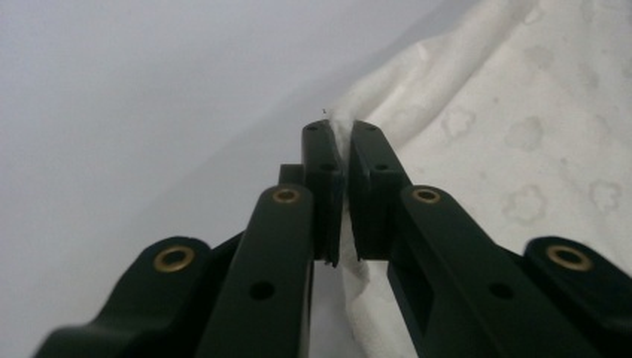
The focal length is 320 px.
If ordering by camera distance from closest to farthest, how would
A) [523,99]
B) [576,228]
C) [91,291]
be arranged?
[91,291]
[576,228]
[523,99]

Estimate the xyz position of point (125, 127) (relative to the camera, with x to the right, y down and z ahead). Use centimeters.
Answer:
(-8.4, -2.3, 14.3)

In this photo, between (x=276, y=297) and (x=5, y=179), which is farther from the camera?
(x=5, y=179)

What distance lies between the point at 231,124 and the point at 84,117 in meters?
0.06

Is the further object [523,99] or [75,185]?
[523,99]

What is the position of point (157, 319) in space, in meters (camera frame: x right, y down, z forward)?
(-0.025, 0.023, 0.051)

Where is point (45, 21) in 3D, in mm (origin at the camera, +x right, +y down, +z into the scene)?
(-132, -77, 156)

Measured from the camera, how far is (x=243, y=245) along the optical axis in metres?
0.07

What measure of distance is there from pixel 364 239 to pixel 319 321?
0.176 ft

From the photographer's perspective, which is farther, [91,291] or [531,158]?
[531,158]

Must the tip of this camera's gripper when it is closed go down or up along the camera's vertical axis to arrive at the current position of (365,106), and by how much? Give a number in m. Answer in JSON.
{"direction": "up", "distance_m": 0.030}

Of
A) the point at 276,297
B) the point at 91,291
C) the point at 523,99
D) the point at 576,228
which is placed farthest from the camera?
the point at 523,99

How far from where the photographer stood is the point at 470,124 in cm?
16.5

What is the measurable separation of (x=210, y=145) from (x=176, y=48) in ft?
0.19

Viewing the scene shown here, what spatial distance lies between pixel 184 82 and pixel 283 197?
0.10 meters

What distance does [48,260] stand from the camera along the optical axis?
0.388 ft

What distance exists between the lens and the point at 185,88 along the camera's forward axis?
0.15 metres

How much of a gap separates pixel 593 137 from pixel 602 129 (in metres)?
0.01

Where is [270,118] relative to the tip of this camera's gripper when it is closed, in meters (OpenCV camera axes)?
(-0.027, -0.024, 0.049)

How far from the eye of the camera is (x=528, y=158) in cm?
16.4

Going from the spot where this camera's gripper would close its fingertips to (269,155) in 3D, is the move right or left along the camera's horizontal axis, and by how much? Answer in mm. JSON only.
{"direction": "left", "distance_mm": 26}

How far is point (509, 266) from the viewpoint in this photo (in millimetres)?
59

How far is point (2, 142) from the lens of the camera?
0.432ft

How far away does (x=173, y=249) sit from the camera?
67mm

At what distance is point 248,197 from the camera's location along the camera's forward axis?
14.0 centimetres

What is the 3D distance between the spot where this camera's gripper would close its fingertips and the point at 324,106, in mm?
63
